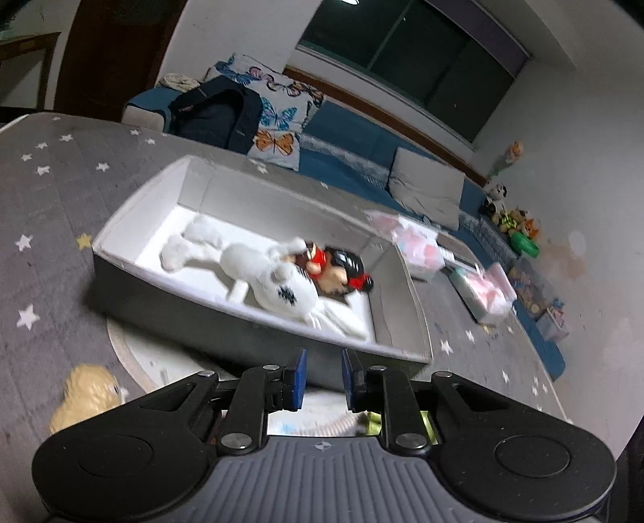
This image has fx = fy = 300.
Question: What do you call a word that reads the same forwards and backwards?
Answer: It is called a palindrome.

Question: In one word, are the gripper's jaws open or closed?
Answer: Open

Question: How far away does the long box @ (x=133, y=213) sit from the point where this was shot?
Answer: About 21.3 cm.

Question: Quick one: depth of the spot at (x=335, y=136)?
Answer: About 178.2 cm.

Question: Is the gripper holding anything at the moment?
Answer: No, nothing is held between its fingers.

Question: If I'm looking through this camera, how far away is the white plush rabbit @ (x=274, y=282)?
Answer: About 26.5 cm.

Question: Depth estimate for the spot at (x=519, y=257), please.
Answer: About 180.0 cm.

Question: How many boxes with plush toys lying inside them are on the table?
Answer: There is one box with plush toys inside.

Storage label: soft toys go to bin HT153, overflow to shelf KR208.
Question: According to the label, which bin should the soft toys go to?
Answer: Bin HT153

